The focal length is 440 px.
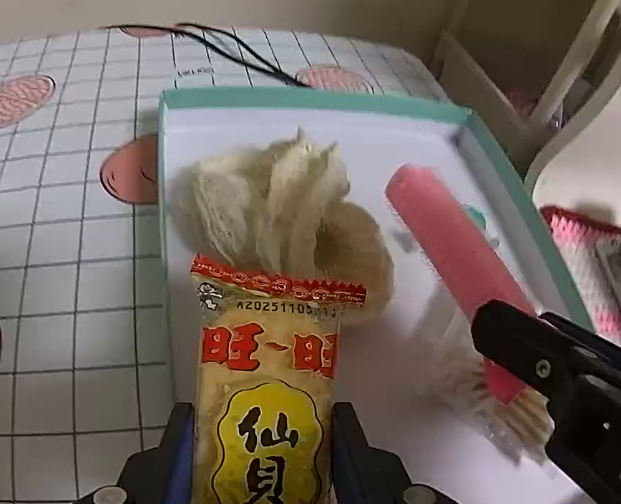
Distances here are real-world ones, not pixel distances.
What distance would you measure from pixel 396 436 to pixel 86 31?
413 millimetres

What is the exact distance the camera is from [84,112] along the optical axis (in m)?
0.268

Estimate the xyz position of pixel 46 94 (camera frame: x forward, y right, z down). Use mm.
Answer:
(274, -193, -126)

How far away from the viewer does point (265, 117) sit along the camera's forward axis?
0.280 m

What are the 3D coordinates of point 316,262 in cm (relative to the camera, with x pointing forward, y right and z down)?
(20.0, 0.3, 0.5)

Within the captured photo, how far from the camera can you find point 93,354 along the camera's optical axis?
0.569 feet

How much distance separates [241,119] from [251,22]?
25.1cm

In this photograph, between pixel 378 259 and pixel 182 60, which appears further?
pixel 182 60

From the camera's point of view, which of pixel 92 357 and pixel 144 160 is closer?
pixel 92 357

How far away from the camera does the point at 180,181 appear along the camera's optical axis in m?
0.237

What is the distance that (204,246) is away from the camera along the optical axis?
0.216 metres

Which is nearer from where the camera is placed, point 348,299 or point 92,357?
point 348,299

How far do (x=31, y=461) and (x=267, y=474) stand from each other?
0.377 ft

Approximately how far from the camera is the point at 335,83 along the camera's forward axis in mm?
356

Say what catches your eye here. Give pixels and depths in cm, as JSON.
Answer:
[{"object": "teal-rimmed white tray", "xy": [310, 101], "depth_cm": 28.2}, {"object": "yellow rice cracker packet", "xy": [264, 384], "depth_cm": 10.8}]

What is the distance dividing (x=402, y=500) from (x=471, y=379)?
0.124 metres

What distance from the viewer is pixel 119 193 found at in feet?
0.758

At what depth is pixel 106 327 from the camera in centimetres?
18.3
